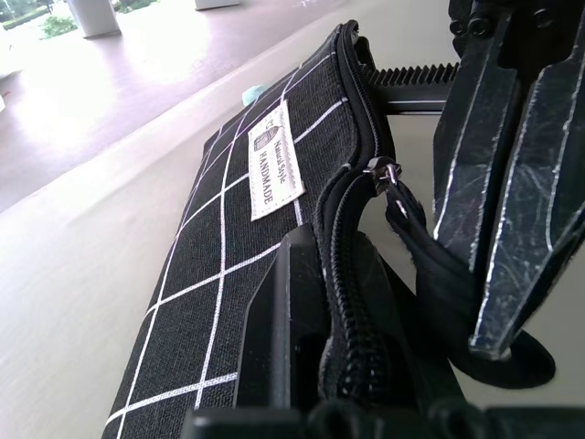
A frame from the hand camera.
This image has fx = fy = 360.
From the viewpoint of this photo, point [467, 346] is 6 centimeters away.
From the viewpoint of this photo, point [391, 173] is 9 centimeters away.
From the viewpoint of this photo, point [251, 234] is 13 centimeters away.
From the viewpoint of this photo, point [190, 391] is 11 centimeters away.
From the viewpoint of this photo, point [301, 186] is 13 centimeters away.
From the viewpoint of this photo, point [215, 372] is 11 centimeters away.
